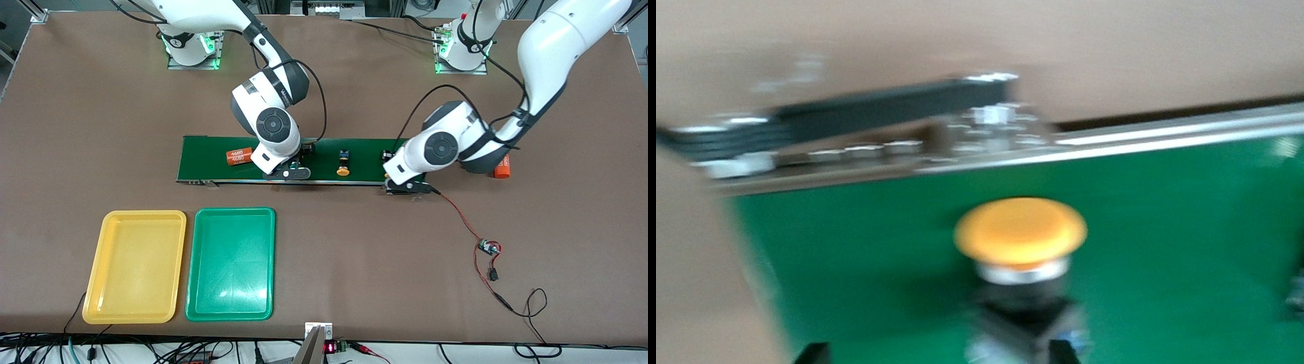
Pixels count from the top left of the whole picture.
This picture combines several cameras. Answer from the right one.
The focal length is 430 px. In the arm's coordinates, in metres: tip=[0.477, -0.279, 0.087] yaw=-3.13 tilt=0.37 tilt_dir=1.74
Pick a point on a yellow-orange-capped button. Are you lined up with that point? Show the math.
Yellow-orange-capped button: at (1021, 233)
Going straight down, the gripper lands at: (940, 308)
Offset right in the image ≈ 0.031 m
Offset up in the image ≈ 0.043 m
Image right, in the arm's axes = (cos(yaw), sin(yaw)) = (cos(-3.13), sin(-3.13)) = (-1.000, -0.012)
Image up, in the arm's axes = (-sin(yaw), cos(yaw)) = (0.012, -1.000)
Move = offset right × image right + offset up × image up = 0.031 × (-1.000, -0.012) + 0.043 × (0.012, -1.000) = (-0.030, -0.043) m
New position = tip + move = (0.477, -0.279) + (-0.030, -0.043) = (0.447, -0.322) m
Distance to move = √((-0.030)² + (-0.043)²) = 0.052 m
Lined up (within 0.02 m)? 0.052 ≥ 0.02, so no
